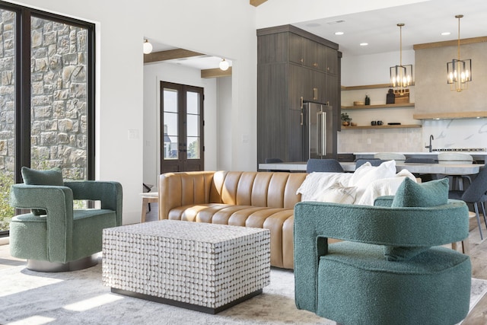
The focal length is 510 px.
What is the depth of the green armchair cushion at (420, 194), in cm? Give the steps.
Edges: (393, 196), (448, 196)
Real size ~ 24.4 cm
Apparent size = 448 - 393 = 55 px
Distance from the camera = focal length * real size / apparent size = 510 * 24.4 / 55 = 226.3 cm
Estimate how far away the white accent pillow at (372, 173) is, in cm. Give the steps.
Edges: (348, 182), (396, 163)
Real size ~ 38.2 cm
Apparent size = sqrt((396 - 348)**2 + (182 - 163)**2) = 52 px
Distance from the camera = focal length * real size / apparent size = 510 * 38.2 / 52 = 374.7 cm
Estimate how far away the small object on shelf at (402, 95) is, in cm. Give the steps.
Edges: (395, 96), (409, 96)
Real size ~ 29.4 cm
Apparent size = 409 - 395 = 14 px
Distance from the camera = focal length * real size / apparent size = 510 * 29.4 / 14 = 1071.0 cm
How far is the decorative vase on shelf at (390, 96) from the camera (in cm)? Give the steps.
Edges: (390, 88), (390, 104)
Real size ~ 31.9 cm
Apparent size = 104 - 88 = 16 px
Distance from the camera = focal length * real size / apparent size = 510 * 31.9 / 16 = 1016.8 cm
